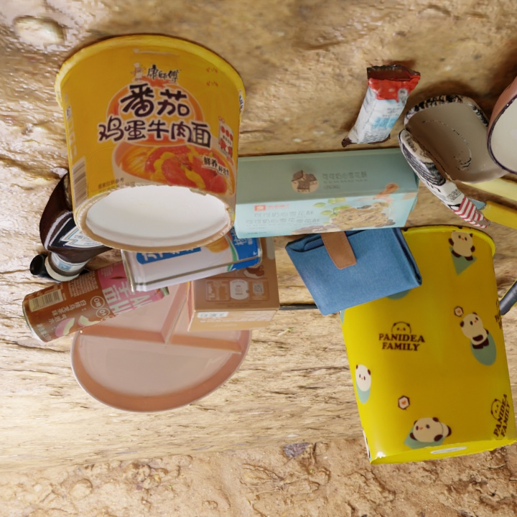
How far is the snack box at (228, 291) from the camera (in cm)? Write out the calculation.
Edge pixels: (259, 239), (259, 328)
True size ~ 10.1 cm
Apparent size = 328 - 239 = 89 px
Focal length ~ 660 px
Distance = focal length * true size / apparent size = 660 * 10.1 / 89 = 74.9 cm
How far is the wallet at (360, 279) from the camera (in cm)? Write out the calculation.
Edge pixels: (302, 279), (408, 247)
True size ~ 12.7 cm
Apparent size = sqrt((408 - 302)**2 + (279 - 247)**2) = 111 px
Distance = focal length * true size / apparent size = 660 * 12.7 / 111 = 75.5 cm
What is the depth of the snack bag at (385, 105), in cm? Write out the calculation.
Edge pixels: (397, 64), (369, 143)
True size ~ 6.9 cm
Apparent size = sqrt((397 - 369)**2 + (143 - 64)**2) = 84 px
Distance = focal length * true size / apparent size = 660 * 6.9 / 84 = 54.2 cm
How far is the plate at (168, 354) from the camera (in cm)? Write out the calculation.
Edge pixels: (97, 400), (248, 330)
True size ~ 21.6 cm
Apparent size = sqrt((248 - 97)**2 + (400 - 330)**2) = 166 px
Distance = focal length * true size / apparent size = 660 * 21.6 / 166 = 85.9 cm
